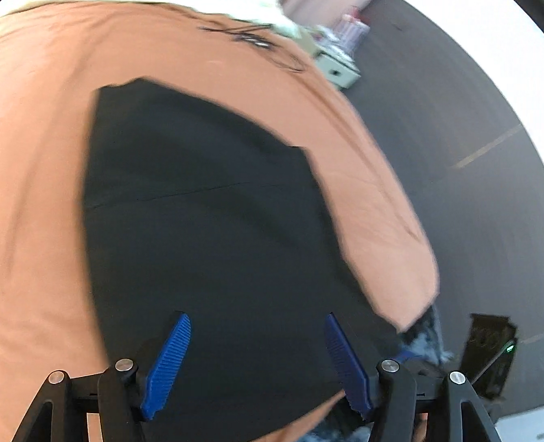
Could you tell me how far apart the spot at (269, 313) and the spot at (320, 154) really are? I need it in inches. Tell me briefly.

Close to 13.8 inches.

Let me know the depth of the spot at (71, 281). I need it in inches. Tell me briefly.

I'd estimate 6.4 inches.

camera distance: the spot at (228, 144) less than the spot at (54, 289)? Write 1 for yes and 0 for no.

0

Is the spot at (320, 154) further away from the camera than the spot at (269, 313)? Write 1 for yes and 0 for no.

1

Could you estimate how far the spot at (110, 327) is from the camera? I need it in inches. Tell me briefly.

Maybe 6.2 inches.

